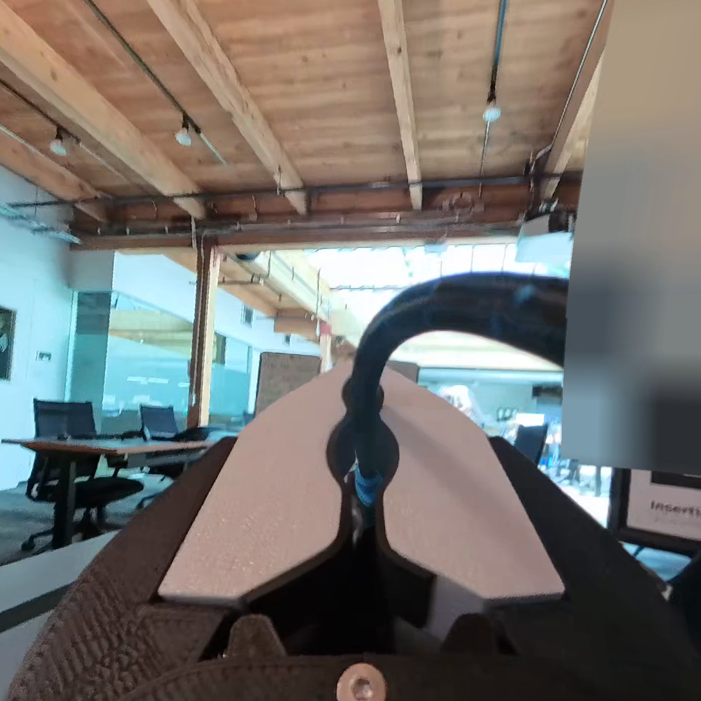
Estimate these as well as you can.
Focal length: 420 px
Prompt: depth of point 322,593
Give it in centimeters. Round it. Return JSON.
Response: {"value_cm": 7}

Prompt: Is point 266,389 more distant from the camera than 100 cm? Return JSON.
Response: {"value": true}

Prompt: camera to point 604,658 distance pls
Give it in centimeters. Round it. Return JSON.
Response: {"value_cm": 5}

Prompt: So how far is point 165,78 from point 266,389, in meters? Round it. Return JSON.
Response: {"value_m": 3.04}

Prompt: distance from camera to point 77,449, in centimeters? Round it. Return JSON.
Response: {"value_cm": 224}

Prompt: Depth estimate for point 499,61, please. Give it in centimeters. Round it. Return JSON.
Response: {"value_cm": 310}

